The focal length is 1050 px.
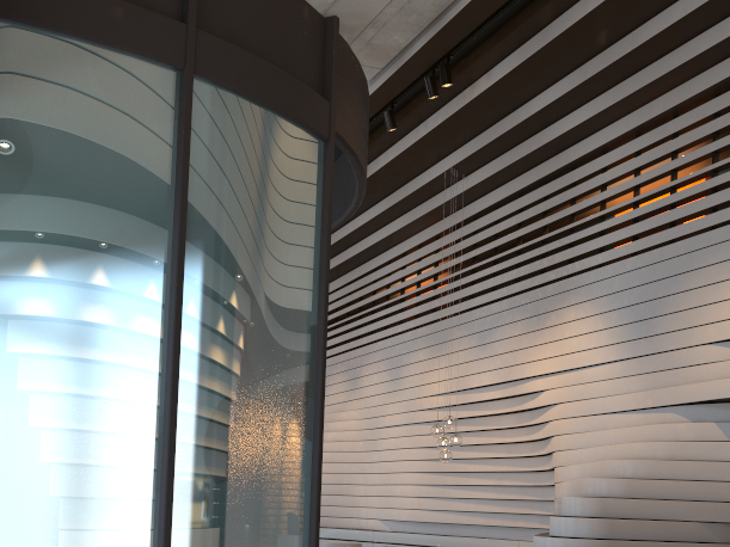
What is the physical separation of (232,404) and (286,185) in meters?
0.67

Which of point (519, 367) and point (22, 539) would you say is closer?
point (22, 539)

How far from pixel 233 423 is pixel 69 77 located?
0.96 m

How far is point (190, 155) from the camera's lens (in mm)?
2793

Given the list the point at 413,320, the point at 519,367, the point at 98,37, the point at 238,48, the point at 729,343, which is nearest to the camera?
the point at 98,37

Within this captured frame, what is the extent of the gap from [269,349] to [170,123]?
66cm

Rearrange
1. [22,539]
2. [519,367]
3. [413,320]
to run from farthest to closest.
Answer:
[413,320], [519,367], [22,539]

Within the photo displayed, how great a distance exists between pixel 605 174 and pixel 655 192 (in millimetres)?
984

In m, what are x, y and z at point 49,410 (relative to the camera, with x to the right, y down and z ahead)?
(-0.74, 0.32, 2.43)

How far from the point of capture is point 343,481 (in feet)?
55.7

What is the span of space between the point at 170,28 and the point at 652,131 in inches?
354

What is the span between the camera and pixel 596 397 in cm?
1121

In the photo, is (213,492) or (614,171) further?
(614,171)

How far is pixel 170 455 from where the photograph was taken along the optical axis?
8.46ft

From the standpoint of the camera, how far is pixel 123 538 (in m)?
2.49

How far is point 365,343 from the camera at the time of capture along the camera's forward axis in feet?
57.4

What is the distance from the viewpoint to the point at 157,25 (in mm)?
2758

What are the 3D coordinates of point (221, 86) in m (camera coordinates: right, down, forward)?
(-0.38, -0.49, 2.90)

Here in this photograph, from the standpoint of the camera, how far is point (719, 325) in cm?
963

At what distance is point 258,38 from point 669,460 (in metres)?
7.55

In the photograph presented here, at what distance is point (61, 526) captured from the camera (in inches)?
94.3

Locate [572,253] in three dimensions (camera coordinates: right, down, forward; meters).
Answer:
(2.32, -0.20, 12.04)

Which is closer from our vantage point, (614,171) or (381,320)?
(614,171)
